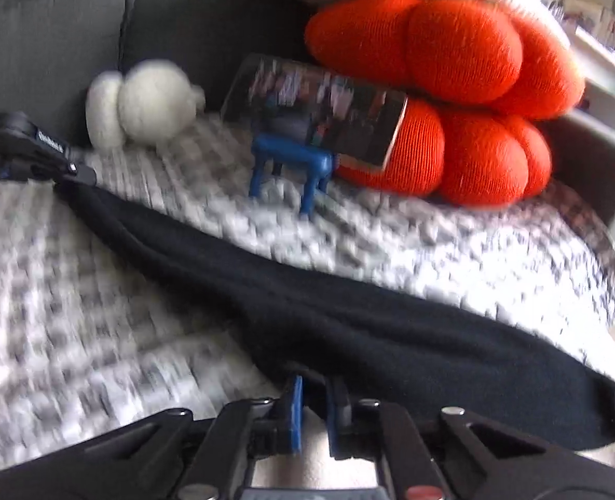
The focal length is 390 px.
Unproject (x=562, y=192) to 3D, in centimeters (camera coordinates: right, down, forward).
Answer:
(37.7, -9.5, 47.9)

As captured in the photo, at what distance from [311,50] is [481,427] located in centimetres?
47.0

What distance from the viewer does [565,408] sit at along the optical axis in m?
0.177

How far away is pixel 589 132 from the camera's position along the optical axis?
433mm

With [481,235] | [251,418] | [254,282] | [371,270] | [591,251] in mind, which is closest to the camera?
[251,418]

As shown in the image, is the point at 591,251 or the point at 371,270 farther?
the point at 591,251

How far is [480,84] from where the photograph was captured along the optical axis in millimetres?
338

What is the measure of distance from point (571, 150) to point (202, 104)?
544mm

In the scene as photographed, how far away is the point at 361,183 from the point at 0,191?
1.489 ft

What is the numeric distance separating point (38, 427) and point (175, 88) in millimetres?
429

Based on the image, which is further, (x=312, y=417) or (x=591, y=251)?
(x=591, y=251)

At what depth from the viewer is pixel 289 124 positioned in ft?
1.159

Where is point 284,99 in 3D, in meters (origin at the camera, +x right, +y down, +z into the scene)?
(-0.022, -0.145, 0.353)

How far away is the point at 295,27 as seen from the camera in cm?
58.2

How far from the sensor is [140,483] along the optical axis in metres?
0.054

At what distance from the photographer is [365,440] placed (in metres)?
0.089

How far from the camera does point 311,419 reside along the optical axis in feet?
0.466

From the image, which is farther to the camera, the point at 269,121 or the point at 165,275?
the point at 269,121

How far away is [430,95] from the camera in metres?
0.404

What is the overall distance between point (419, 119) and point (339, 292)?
0.242 metres

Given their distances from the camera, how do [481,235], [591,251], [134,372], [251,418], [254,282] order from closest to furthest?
[251,418] → [134,372] → [254,282] → [481,235] → [591,251]

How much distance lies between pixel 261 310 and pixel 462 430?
0.429ft

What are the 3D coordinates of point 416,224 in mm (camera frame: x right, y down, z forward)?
(106, -26, 367)
